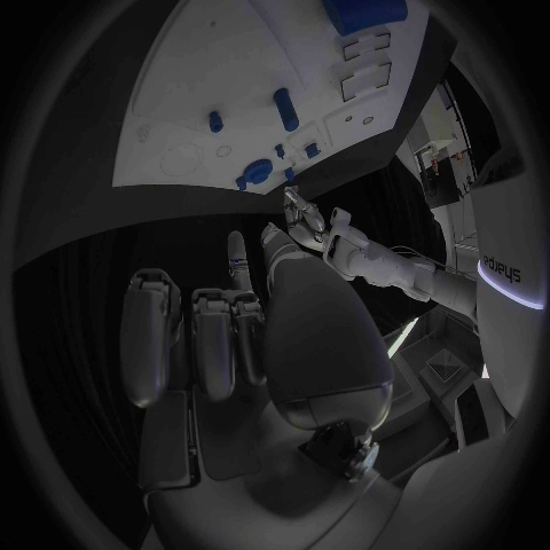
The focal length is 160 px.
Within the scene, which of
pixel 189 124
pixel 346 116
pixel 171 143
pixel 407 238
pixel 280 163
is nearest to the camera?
pixel 189 124

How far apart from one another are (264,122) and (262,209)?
0.491m

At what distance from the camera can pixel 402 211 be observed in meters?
0.991

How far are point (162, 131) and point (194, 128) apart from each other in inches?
1.51

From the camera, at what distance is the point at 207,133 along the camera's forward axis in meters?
0.136

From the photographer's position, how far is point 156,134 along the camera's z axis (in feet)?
0.367

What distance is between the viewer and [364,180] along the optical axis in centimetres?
98.9

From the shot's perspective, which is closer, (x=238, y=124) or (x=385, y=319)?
(x=238, y=124)

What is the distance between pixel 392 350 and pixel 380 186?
4.776ft

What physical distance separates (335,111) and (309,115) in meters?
0.044

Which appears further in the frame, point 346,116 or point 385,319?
point 385,319

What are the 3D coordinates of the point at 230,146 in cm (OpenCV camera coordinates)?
(-6.0, -15.3, 19.3)

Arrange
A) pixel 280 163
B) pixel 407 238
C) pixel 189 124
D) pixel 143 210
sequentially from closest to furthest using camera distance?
pixel 189 124, pixel 143 210, pixel 280 163, pixel 407 238

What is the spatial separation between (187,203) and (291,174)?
0.247 metres

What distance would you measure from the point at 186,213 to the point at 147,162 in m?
0.214

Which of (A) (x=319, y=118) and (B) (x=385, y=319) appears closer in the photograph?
(A) (x=319, y=118)

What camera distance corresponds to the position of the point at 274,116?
0.488 ft

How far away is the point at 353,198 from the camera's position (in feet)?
3.341

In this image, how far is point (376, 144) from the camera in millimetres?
311

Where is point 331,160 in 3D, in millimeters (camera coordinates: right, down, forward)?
(171, -257, 371)

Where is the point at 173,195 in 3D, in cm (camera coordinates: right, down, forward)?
(-18.6, -12.0, 24.2)

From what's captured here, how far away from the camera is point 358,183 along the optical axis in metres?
0.999

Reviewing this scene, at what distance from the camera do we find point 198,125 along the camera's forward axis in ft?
0.396
